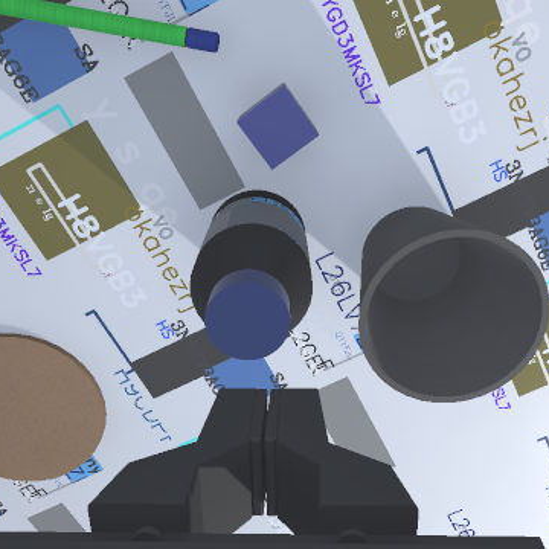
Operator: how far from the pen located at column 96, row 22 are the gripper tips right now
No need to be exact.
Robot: 8 in
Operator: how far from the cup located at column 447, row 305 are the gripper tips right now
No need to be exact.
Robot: 7 in
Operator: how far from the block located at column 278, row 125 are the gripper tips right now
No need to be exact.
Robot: 6 in
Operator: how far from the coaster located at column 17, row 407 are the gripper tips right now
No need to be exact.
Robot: 9 in
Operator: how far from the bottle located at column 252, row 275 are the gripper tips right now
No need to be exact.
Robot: 3 in
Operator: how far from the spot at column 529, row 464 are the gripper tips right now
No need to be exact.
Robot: 10 in
